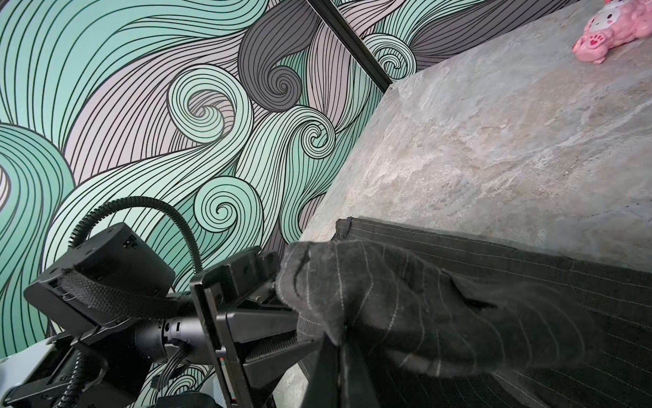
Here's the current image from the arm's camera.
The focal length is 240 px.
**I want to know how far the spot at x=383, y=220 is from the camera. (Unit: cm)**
41.9 cm, roughly.

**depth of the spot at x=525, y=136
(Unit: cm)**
I'd estimate 29.4 cm.

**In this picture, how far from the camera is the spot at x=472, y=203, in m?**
Close to 0.304 m.

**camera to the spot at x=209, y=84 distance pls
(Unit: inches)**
About 22.2 in.

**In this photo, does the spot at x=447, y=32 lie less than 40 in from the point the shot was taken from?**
Yes

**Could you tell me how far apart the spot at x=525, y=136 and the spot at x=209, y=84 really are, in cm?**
Approximately 60.6 cm.

